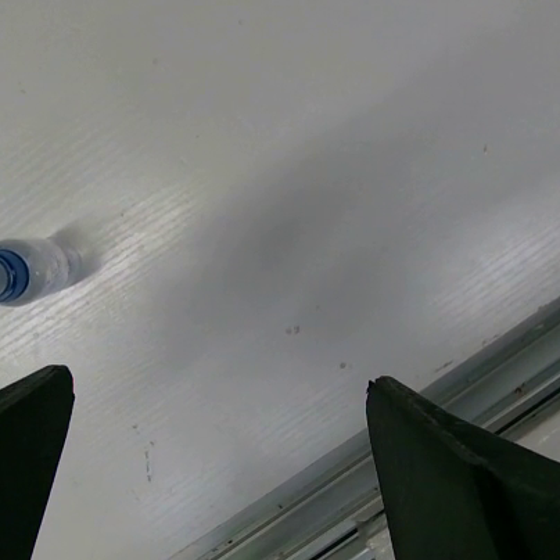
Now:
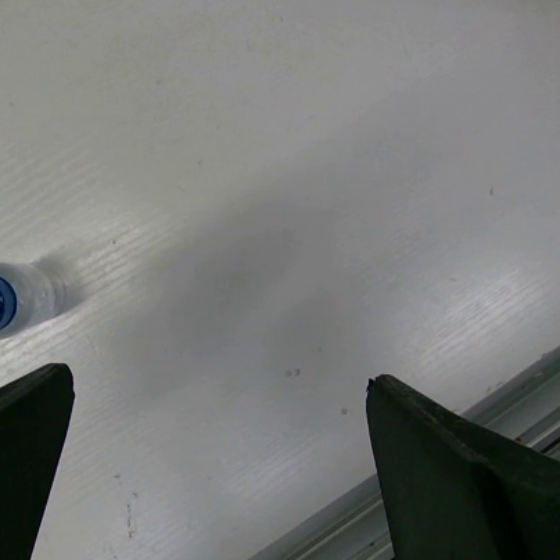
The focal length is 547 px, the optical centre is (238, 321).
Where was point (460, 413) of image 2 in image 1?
[458, 365]
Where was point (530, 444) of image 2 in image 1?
[530, 393]
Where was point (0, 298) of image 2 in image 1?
[13, 271]
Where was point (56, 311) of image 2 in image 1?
[71, 280]
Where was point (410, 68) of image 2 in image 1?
[402, 29]
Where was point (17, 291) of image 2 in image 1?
[29, 265]
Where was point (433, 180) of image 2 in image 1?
[426, 140]
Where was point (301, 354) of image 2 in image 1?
[301, 312]
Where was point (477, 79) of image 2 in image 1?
[470, 36]
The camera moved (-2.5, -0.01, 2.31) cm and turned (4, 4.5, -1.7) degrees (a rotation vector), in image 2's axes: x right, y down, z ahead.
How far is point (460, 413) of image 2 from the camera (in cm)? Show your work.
In image 1: (458, 365)
Lens distortion: small
Without the rotation = (458, 365) rotated by (-4, -4.5, 1.7) degrees = (409, 408)
Shift in x = 409 - 460 = -51 px
Pixels from centre = 409 - 238 = 171 px
Depth = (focal length * move right - pixels from centre * move ahead) / shift = (547 * (-2.5) - 171 * 2.31) / (-51) = (-1367.5 - 395.01) / (-51) = -1762.51 / (-51) = 34.6 cm
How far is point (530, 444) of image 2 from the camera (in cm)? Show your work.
In image 1: (530, 393)
Lens distortion: small
Without the rotation = (530, 393) rotated by (-4, -4.5, 1.7) degrees = (477, 437)
Shift in x = 477 - 530 = -53 px
Pixels from centre = 477 - 238 = 239 px
Depth = (focal length * move right - pixels from centre * move ahead) / shift = (547 * (-2.5) - 239 * 2.31) / (-53) = (-1367.5 - 552.09) / (-53) = -1919.59 / (-53) = 36.2 cm
